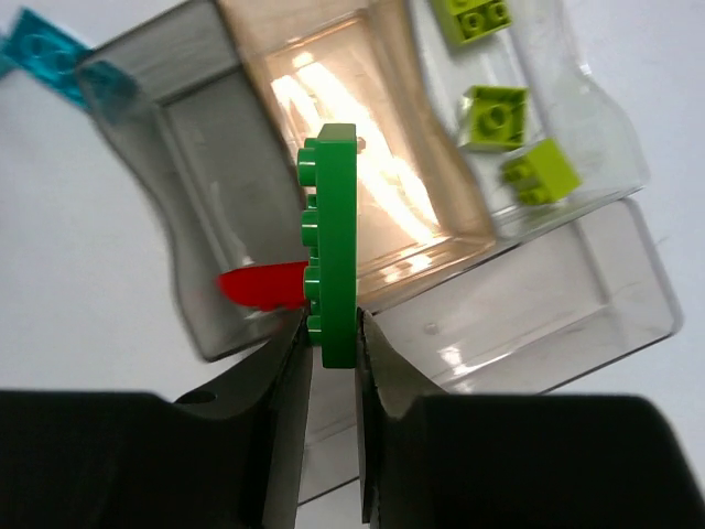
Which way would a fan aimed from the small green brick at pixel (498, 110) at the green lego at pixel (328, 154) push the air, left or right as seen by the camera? Left.
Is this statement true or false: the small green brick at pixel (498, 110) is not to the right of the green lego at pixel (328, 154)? False.
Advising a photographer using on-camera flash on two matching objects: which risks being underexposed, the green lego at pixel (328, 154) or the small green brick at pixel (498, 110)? The small green brick.
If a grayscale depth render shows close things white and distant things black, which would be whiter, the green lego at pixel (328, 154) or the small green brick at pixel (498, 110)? The green lego.
